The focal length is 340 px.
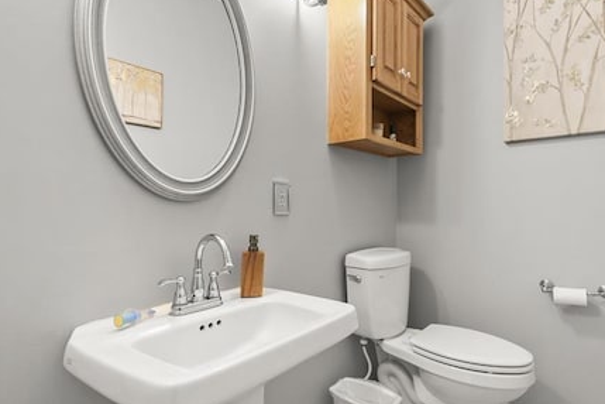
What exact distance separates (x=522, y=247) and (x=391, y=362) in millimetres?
827

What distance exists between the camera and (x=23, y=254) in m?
0.72

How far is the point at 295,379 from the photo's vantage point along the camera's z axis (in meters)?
1.33

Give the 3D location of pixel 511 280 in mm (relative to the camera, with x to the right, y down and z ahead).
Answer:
(1017, 384, 1631)

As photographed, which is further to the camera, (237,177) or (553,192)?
(553,192)

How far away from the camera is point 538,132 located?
1554 mm

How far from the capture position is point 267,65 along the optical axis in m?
1.27

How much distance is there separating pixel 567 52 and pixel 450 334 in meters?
1.33

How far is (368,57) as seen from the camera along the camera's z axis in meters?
1.42

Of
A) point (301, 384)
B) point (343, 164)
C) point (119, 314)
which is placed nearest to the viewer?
point (119, 314)

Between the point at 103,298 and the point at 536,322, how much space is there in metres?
1.76

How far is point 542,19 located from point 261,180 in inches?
58.3

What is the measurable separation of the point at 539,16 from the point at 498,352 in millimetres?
1486

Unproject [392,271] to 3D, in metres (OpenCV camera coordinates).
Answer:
(0.42, 0.33, 1.57)

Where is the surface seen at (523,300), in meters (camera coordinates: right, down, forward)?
(1.06, 0.47, 1.59)

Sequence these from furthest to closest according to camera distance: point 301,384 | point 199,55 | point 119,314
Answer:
1. point 301,384
2. point 199,55
3. point 119,314

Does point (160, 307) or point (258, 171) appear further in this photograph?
point (258, 171)

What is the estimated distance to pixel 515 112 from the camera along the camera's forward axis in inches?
63.7

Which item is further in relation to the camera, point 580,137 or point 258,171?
point 580,137

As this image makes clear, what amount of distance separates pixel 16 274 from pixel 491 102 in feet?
6.33

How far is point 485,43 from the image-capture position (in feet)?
5.68

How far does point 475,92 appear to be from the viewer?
1.76 m

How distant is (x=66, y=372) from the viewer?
2.53 feet
